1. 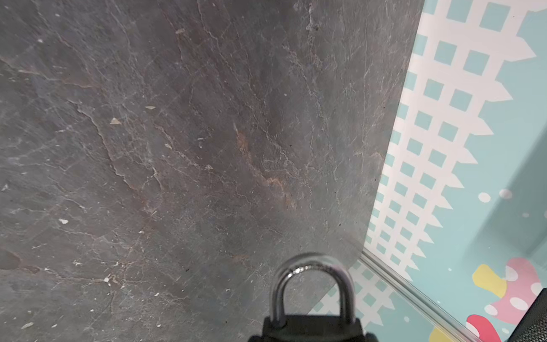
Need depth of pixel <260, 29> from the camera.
about 249mm
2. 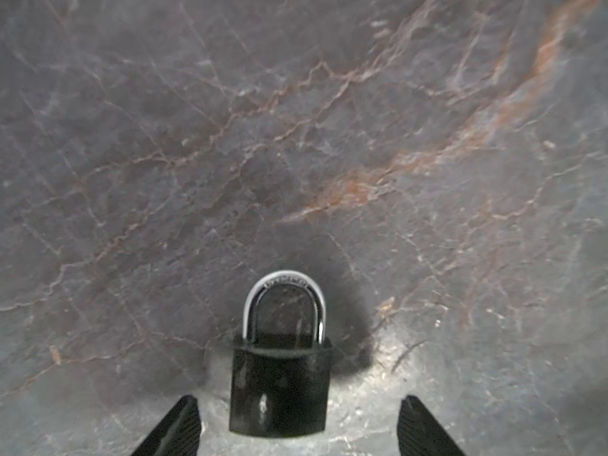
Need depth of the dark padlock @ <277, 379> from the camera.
about 94mm
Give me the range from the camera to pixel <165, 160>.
about 94mm
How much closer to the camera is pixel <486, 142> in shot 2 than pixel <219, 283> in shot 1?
275mm
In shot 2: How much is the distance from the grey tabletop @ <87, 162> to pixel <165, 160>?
about 23mm
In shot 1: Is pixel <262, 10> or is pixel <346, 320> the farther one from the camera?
pixel <262, 10>
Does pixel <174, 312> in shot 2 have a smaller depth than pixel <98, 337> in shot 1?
yes
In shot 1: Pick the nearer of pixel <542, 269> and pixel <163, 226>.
pixel <163, 226>
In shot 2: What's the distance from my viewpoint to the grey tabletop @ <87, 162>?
about 92mm
